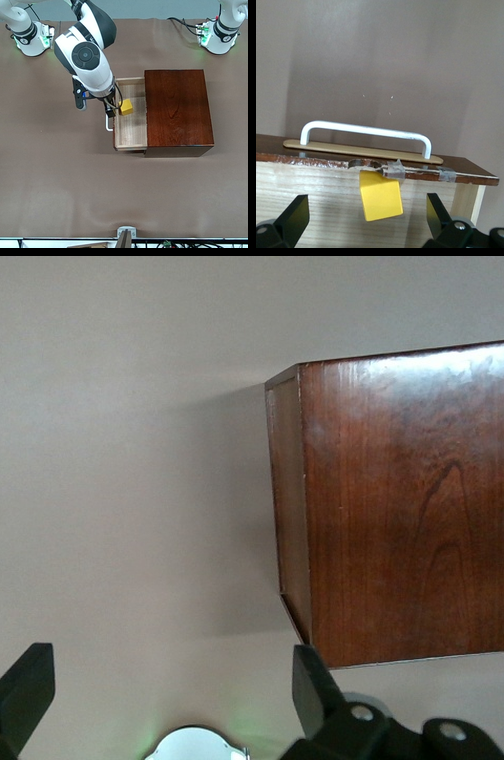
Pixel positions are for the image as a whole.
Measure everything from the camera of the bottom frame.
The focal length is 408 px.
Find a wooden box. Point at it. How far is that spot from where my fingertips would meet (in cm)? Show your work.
Where the fingertips would meet: pixel (173, 666), depth ≈ 16.4 cm
Wooden box: pixel (406, 502), depth ≈ 43.0 cm
Ahead = object depth - fingertip depth = 43.0 - 16.4 = 26.6 cm
Right of the fingertips ≈ 23.0 cm
Down from the fingertips ≈ -7.2 cm
Total distance = √(ahead² + right² + down²) = √(26.6² + 23.0² + (-7.2)²) = 35.9 cm
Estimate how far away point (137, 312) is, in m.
0.587
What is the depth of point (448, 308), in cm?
58.5
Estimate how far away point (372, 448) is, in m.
0.418
